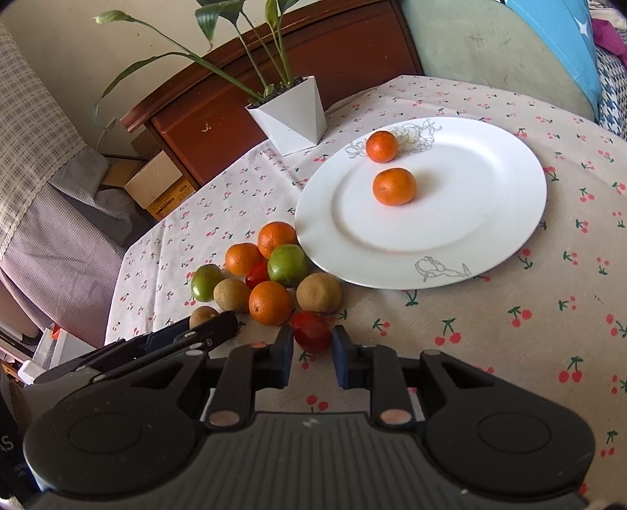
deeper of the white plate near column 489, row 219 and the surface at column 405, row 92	surface at column 405, row 92
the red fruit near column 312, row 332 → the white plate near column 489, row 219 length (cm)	13.1
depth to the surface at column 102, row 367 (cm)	14.4
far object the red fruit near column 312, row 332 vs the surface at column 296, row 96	surface at column 296, row 96
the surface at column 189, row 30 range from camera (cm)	53.1
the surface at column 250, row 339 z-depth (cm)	19.4
